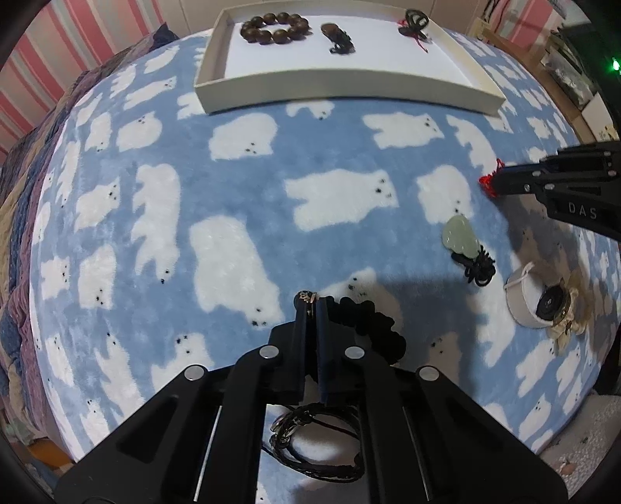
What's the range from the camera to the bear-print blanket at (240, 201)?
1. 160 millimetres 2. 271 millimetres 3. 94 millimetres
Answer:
1. 160 millimetres
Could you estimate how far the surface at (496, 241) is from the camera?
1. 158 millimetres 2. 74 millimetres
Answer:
1. 158 millimetres
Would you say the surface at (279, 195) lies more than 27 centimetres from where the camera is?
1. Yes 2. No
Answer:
2. No
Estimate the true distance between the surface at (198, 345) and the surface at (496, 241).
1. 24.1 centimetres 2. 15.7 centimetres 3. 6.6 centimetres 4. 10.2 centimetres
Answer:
1. 24.1 centimetres
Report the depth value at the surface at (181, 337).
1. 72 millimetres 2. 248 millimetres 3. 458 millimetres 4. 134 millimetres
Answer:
4. 134 millimetres
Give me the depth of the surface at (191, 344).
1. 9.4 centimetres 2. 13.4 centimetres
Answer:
2. 13.4 centimetres
